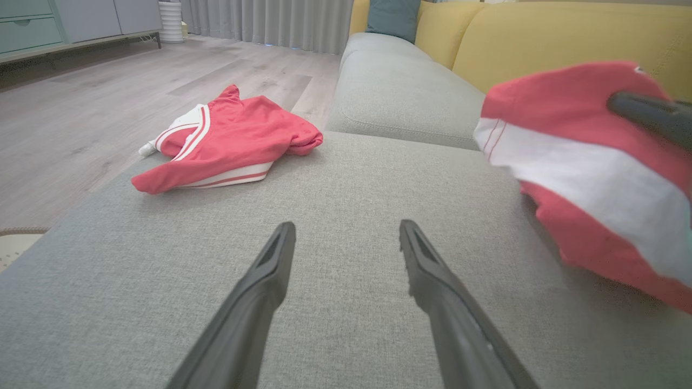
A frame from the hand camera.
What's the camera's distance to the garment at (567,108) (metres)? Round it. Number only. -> 0.15
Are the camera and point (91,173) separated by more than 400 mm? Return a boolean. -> true
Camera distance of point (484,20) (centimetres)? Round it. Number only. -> 119
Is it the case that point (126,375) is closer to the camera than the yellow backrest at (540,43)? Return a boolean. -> true
